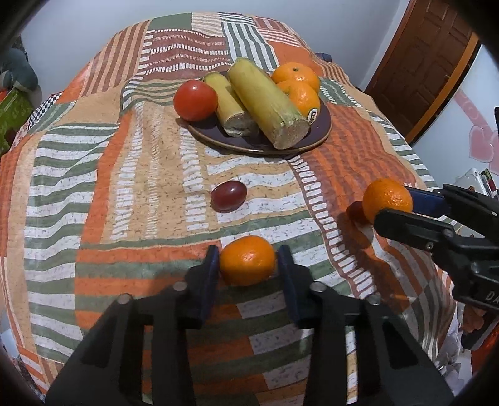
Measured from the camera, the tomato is 16.1 cm away.
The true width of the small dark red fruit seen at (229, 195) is 2.6 cm.
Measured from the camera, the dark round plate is 18.2 cm away.
